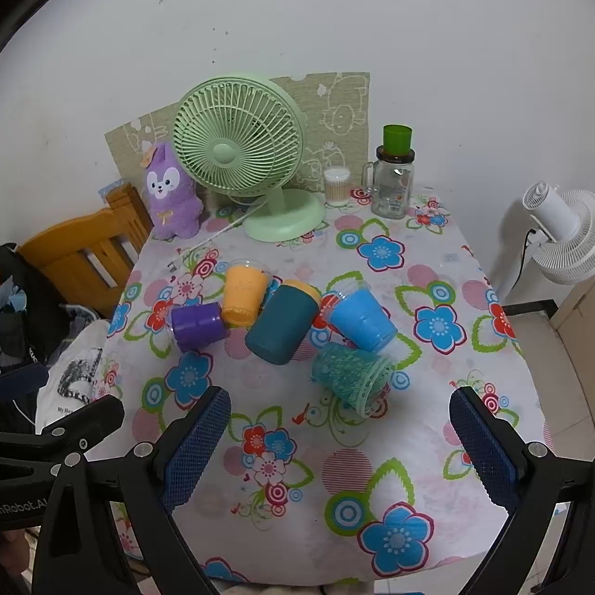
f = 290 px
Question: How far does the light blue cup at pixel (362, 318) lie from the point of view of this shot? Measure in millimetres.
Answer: Roughly 351 millimetres from the viewpoint.

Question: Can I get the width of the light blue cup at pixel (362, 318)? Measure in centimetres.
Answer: Approximately 8.6 centimetres.

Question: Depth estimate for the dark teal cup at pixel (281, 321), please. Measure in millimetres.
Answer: About 358 millimetres.

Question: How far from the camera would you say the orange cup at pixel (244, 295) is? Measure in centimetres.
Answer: The camera is 38.5 centimetres from the orange cup at pixel (244, 295).

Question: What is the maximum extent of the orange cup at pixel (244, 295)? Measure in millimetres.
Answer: Somewhere around 91 millimetres.

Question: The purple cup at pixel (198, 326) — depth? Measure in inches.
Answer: It's about 14.1 inches away.

